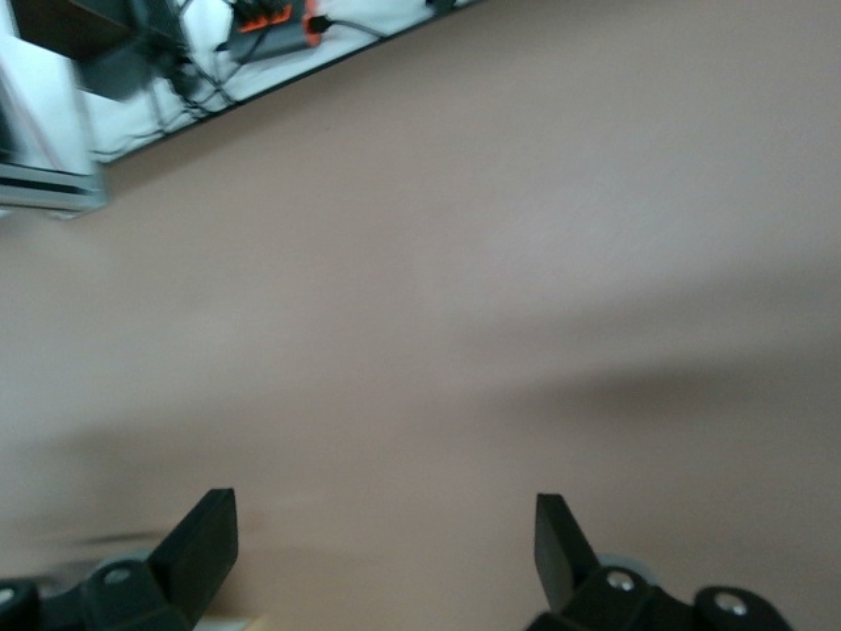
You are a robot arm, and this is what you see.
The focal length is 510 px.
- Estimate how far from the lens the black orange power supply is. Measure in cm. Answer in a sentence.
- Along the camera's viewing axis, the black orange power supply is 49.9 centimeters out.
